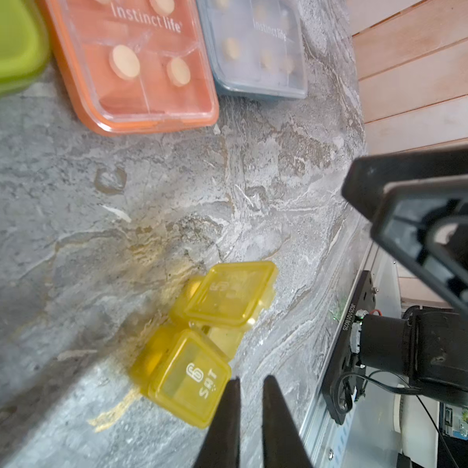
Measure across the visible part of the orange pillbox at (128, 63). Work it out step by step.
True size ≈ 6.4 cm
Edge pixels: (59, 68), (207, 59)
Size in pixels = √((207 - 59)² + (68 - 59)²) = 148 px
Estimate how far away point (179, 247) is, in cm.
13.9
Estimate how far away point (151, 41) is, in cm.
10.7
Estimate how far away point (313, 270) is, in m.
0.27
